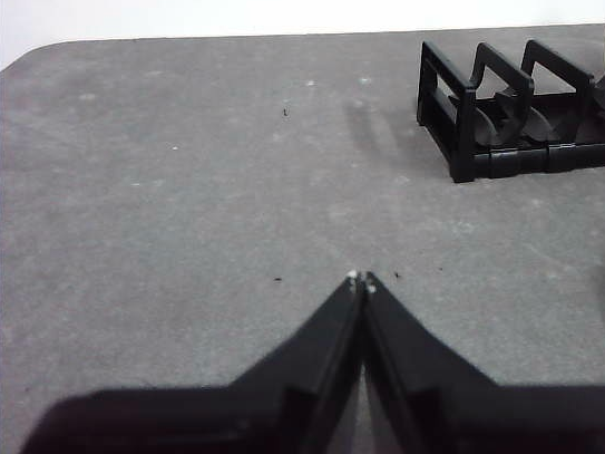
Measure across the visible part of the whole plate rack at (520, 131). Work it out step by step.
Real size ≈ 9.5 cm
Opposite edges: (560, 56), (565, 170)
Apparent size = sqrt((565 - 560)^2 + (170 - 56)^2) = 114 px
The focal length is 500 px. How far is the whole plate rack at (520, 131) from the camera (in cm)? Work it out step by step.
Depth = focal length * real size / apparent size = 500 * 9.5 / 114 = 41.7 cm
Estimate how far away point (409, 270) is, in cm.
31.7
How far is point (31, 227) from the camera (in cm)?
35.2
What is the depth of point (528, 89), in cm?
38.3
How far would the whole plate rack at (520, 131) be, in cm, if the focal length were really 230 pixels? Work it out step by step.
Depth = focal length * real size / apparent size = 230 * 9.5 / 114 = 19.2 cm
